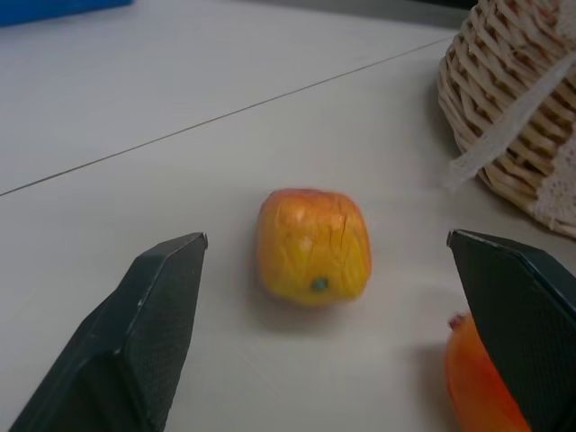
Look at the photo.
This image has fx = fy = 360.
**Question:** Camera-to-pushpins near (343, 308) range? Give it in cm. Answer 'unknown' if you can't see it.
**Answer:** unknown

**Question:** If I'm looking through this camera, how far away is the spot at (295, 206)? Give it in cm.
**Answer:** It's about 14.9 centimetres away.

